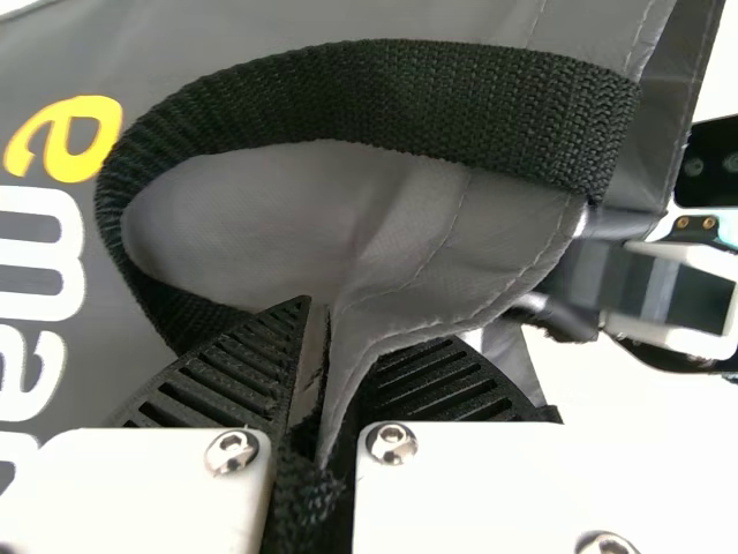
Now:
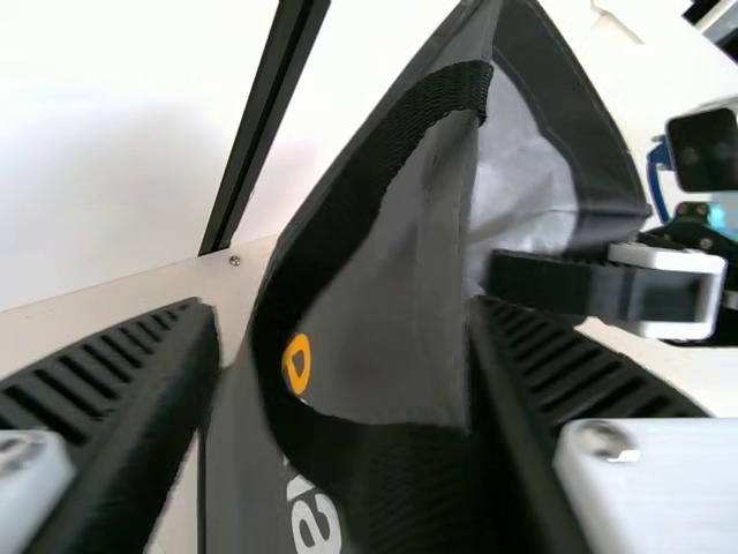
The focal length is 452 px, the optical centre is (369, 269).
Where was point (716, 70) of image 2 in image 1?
out of view
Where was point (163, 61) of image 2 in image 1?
out of view
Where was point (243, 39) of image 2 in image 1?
out of view
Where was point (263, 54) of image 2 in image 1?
out of view
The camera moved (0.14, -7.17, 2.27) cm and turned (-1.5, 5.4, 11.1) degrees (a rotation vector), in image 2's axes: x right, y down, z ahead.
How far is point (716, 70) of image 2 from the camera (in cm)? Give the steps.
Same point in image 1: out of view, so can't triangulate
Estimated depth: about 60.1 cm
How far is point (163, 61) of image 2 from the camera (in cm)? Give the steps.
Same point in image 1: out of view, so can't triangulate
Estimated depth: about 28.2 cm
